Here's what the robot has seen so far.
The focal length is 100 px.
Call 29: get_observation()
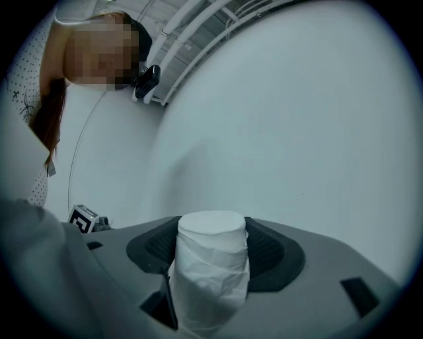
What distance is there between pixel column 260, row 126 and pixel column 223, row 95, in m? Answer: In the real scene, pixel column 260, row 126 and pixel column 223, row 95 are separated by 0.185 m, point to point.
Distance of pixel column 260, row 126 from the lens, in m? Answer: In this image, the depth of pixel column 260, row 126 is roughly 0.147 m.
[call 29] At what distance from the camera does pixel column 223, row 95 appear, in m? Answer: The camera sees pixel column 223, row 95 at a depth of 0.253 m.
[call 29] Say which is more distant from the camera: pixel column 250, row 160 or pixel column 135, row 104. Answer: Measured from the camera, the farther of pixel column 250, row 160 and pixel column 135, row 104 is pixel column 135, row 104.
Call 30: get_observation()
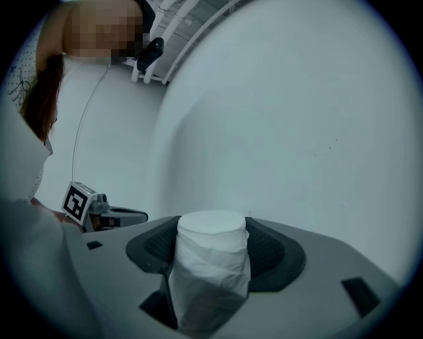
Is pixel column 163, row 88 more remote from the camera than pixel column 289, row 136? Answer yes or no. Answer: Yes.
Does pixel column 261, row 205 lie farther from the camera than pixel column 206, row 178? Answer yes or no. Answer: No.
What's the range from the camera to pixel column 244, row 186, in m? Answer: Relative to the camera, pixel column 244, row 186 sits at a depth of 0.114 m.
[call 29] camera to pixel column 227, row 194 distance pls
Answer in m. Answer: The picture puts pixel column 227, row 194 at a depth of 0.166 m.
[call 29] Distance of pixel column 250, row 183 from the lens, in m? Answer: The range from the camera to pixel column 250, row 183 is 0.140 m.
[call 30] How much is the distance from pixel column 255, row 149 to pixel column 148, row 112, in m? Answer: Straight-line distance, pixel column 255, row 149 to pixel column 148, row 112: 1.406 m.
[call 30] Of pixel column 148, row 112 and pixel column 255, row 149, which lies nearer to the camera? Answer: Of pixel column 148, row 112 and pixel column 255, row 149, the lower depth value goes to pixel column 255, row 149.
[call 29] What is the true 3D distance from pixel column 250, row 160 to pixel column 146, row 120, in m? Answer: From pixel column 250, row 160 to pixel column 146, row 120 it is 1.514 m.
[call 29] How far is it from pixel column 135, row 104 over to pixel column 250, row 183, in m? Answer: Going straight from pixel column 135, row 104 to pixel column 250, row 183 covers 1.752 m.
